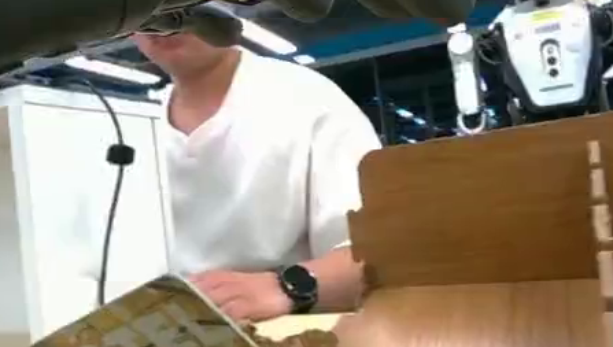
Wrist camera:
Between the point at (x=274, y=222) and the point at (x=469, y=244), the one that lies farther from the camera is the point at (x=274, y=222).
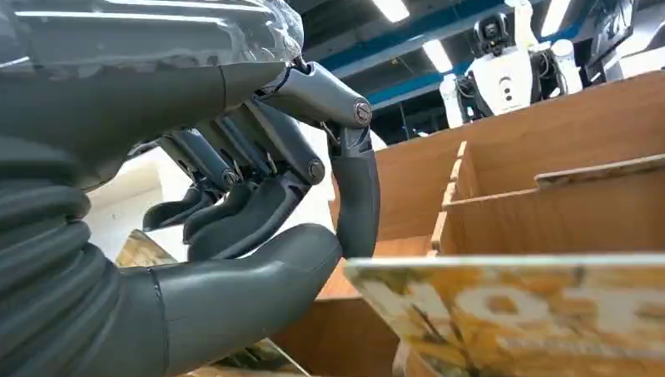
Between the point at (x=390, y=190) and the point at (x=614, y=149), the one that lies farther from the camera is the point at (x=390, y=190).
